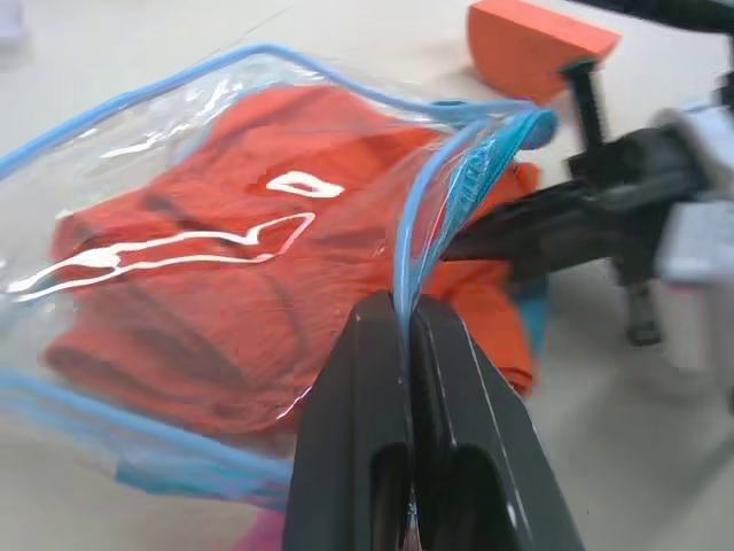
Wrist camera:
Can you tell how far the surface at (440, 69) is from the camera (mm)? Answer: 372
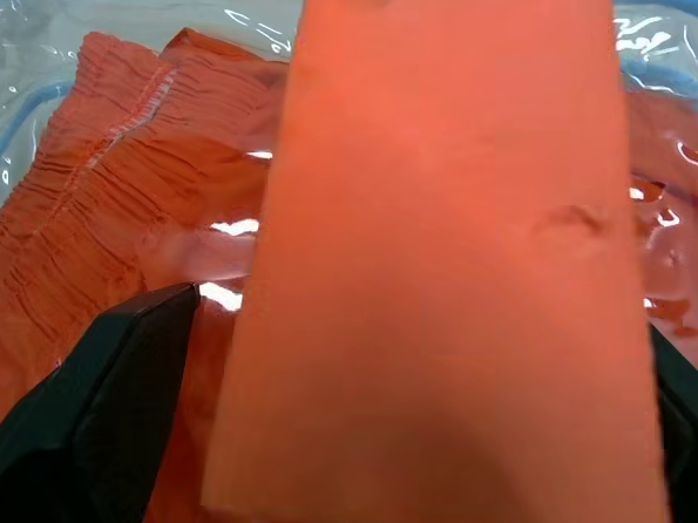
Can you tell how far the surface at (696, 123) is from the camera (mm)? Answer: 108
